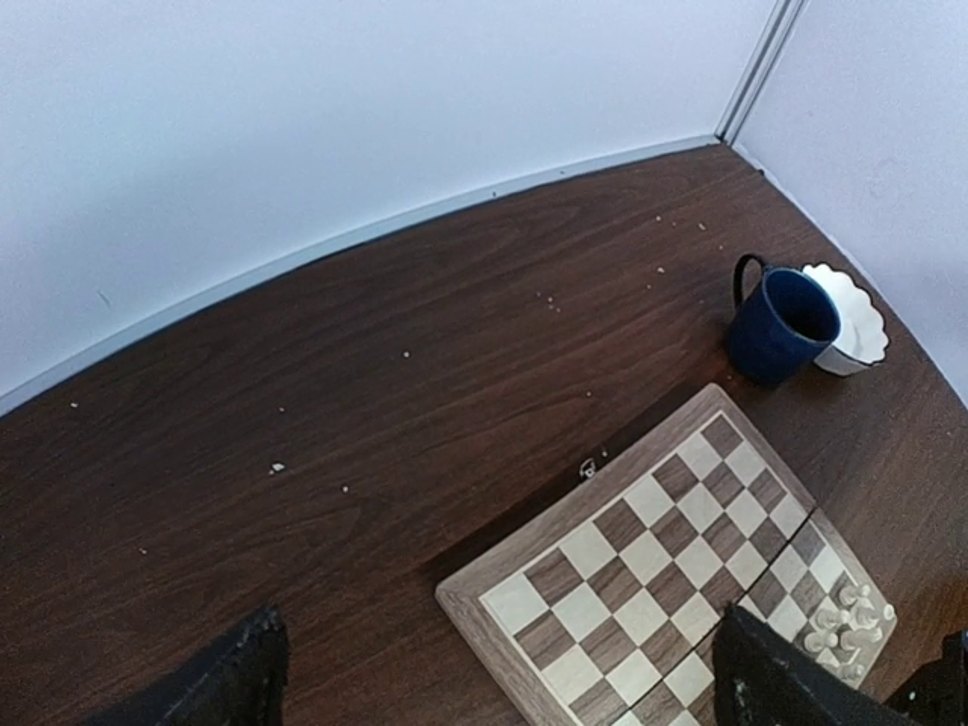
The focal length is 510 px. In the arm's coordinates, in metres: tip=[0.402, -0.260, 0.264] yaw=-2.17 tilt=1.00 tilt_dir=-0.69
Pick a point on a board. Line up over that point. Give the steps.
Board: pixel (590, 613)
Where the gripper would land: (454, 660)
Gap right in the image ≈ 0.087 m
Gap up in the image ≈ 0.030 m
Image right, in the arm's axes = (cos(yaw), sin(yaw)) = (cos(-2.17), sin(-2.17)) = (-0.564, -0.826)
Image up, in the arm's axes = (-sin(yaw), cos(yaw)) = (0.826, -0.564)
Move = gap right · image right + gap up · image up = 0.087 · (-0.564, -0.826) + 0.030 · (0.826, -0.564) = (-0.024, -0.089) m
New position = tip + move = (0.402, -0.260) + (-0.024, -0.089) = (0.378, -0.349) m
Distance to move = √((-0.024)² + (-0.089)²) = 0.092 m
Lined up already (within 0.02 m)? 0.092 ≥ 0.02, so no
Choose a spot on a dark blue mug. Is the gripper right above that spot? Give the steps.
Dark blue mug: pixel (788, 347)
Where the gripper would land: (454, 660)
Gap right in the image ≈ 0.274 m
Gap up in the image ≈ 0.231 m
Image right, in the arm's axes = (cos(yaw), sin(yaw)) = (cos(-2.17), sin(-2.17)) = (-0.564, -0.826)
Image up, in the arm's axes = (-sin(yaw), cos(yaw)) = (0.826, -0.564)
Move = gap right · image right + gap up · image up = 0.274 · (-0.564, -0.826) + 0.231 · (0.826, -0.564) = (0.036, -0.357) m
New position = tip + move = (0.402, -0.260) + (0.036, -0.357) = (0.438, -0.617) m
Distance to move = √(0.036² + (-0.357)²) = 0.359 m
Lined up (within 0.02 m)? 0.359 ≥ 0.02, so no
